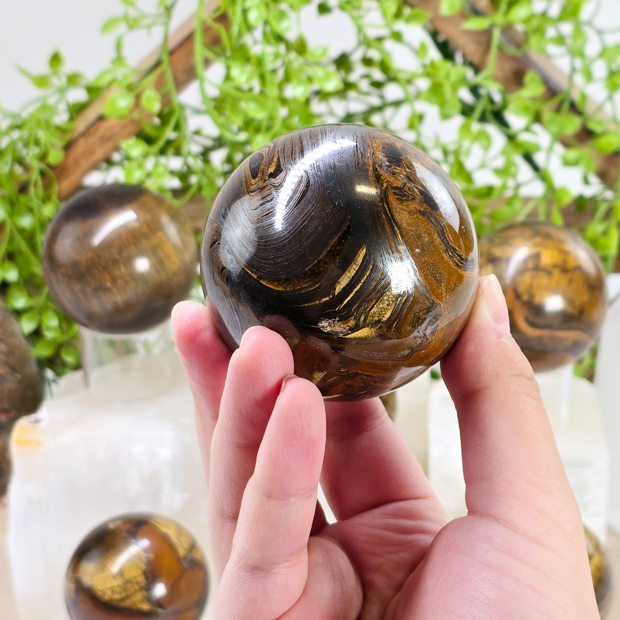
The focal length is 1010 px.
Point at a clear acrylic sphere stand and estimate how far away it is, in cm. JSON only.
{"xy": [127, 362], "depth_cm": 46.3}
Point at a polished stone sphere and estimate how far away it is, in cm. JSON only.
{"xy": [342, 257], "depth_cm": 21.8}
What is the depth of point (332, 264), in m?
0.218
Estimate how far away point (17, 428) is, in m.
0.405
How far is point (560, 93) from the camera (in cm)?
43.1
